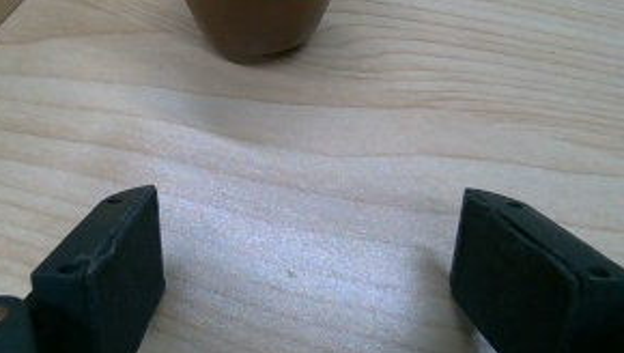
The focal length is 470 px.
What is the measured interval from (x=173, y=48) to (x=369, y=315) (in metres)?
0.095

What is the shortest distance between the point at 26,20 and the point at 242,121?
0.261 ft

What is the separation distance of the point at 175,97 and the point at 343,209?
0.057 m

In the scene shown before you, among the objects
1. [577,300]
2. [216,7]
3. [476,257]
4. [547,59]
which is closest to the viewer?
[577,300]

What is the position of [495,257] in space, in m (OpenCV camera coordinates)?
(0.031, 0.014, 0.081)

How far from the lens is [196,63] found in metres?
0.137

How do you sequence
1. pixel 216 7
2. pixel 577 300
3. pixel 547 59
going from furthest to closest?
pixel 547 59
pixel 216 7
pixel 577 300

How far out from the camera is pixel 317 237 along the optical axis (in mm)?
111

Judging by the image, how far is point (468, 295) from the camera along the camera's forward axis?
0.090 metres

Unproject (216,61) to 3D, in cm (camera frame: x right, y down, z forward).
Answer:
(-2.8, -3.4, 13.8)

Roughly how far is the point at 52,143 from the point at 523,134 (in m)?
0.126

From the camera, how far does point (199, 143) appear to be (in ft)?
0.401

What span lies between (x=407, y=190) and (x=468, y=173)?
0.67 inches

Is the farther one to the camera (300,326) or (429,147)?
(429,147)

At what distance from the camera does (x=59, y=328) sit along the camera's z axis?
0.191ft

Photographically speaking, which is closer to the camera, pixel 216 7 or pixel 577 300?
pixel 577 300

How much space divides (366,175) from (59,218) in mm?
77

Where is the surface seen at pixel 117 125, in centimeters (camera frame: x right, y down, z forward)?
(-5.3, -1.4, 12.3)

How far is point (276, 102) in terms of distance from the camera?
5.17 inches

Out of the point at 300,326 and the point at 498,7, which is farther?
the point at 498,7

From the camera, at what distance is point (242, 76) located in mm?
135

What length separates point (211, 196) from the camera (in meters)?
0.114

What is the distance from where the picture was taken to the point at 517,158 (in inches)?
5.02
